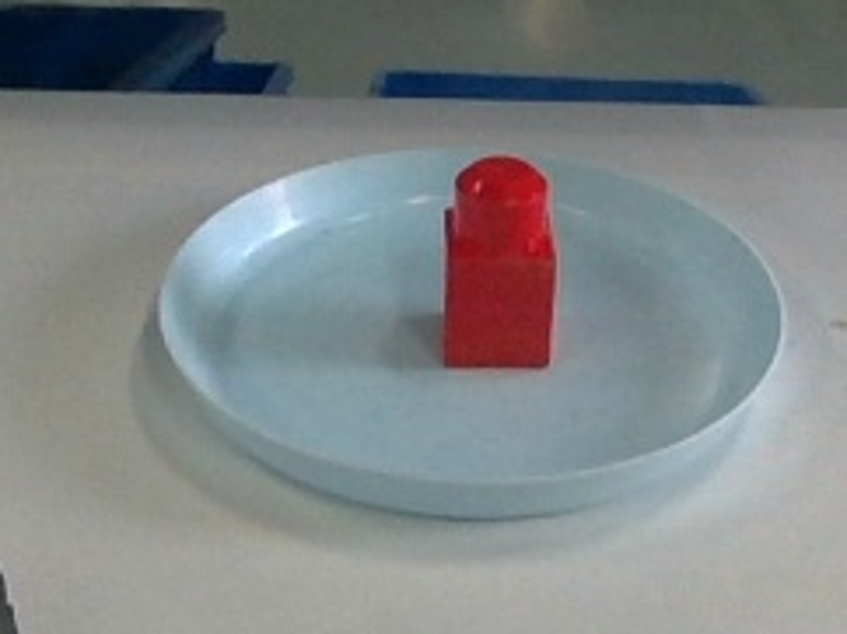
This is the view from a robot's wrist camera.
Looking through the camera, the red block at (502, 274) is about 38.7 cm away.
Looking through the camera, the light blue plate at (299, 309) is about 42.8 cm away.
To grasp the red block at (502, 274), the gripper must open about 3.0 cm.
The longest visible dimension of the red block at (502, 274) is 5.9 cm.
